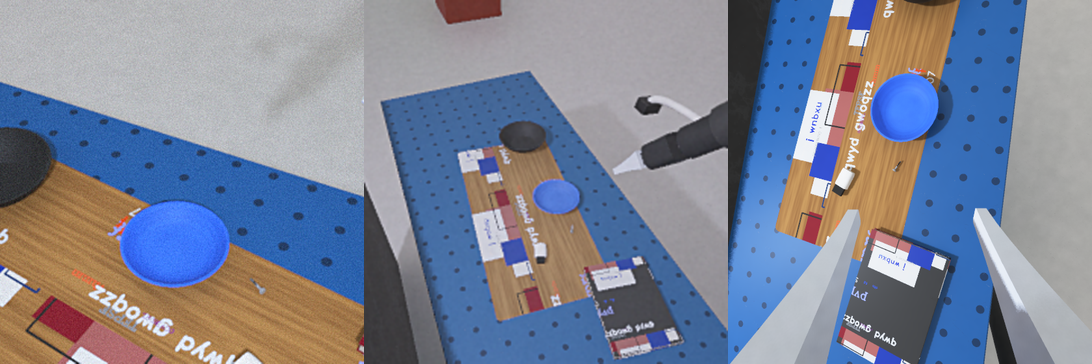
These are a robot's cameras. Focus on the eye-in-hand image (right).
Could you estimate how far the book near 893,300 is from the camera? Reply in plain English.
Looks like 33.9cm.

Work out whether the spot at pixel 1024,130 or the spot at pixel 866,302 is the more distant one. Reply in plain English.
Probably the spot at pixel 1024,130.

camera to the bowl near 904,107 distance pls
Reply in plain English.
Close to 37.1cm.

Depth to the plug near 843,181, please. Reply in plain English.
37.7cm.

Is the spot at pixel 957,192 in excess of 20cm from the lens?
yes

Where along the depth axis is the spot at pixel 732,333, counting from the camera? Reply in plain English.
Approximately 42.7cm.

